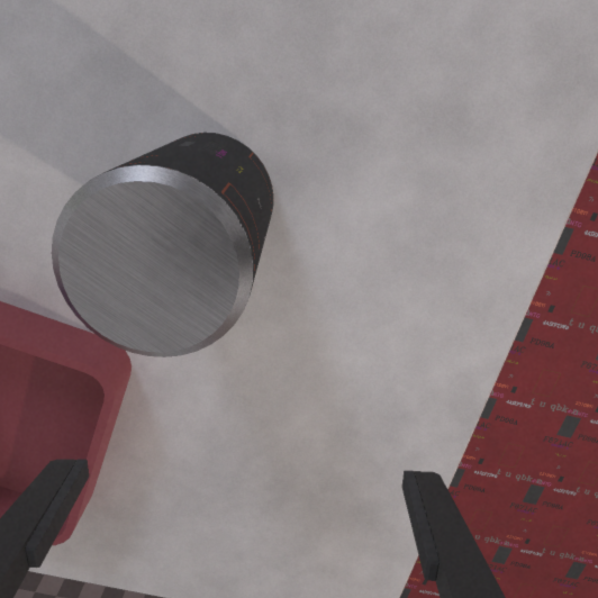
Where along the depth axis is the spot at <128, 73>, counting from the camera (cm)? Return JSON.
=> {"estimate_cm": 26.4}
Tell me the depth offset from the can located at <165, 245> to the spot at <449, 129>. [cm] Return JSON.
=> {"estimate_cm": 10.2}
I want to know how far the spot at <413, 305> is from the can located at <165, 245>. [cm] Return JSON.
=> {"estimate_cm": 17.6}
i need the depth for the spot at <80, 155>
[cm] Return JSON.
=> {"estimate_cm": 28.0}
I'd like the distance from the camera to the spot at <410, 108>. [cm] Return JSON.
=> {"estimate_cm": 26.8}
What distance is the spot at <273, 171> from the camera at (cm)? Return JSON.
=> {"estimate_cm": 28.1}
